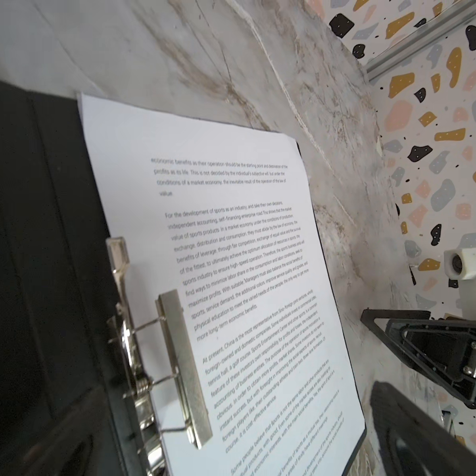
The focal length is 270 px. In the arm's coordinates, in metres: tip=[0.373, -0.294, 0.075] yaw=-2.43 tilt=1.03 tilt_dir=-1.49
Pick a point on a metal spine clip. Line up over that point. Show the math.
Metal spine clip: at (169, 319)
Spot straight below the gripper: (173, 389)
Offset right in the image ≈ -0.007 m
Offset up in the image ≈ 0.029 m
Image right, in the arm's axes = (cos(yaw), sin(yaw)) = (cos(-2.43), sin(-2.43)) = (-0.757, -0.653)
Image up, in the arm's axes = (-sin(yaw), cos(yaw)) = (0.653, -0.757)
Move = offset right × image right + offset up × image up = -0.007 × (-0.757, -0.653) + 0.029 × (0.653, -0.757) = (0.024, -0.017) m
Target = tip + move = (0.373, -0.294) + (0.024, -0.017) = (0.397, -0.311) m
Distance to move = √(0.024² + (-0.017)²) = 0.029 m
Lined up already (within 0.02 m)? 0.029 ≥ 0.02, so no
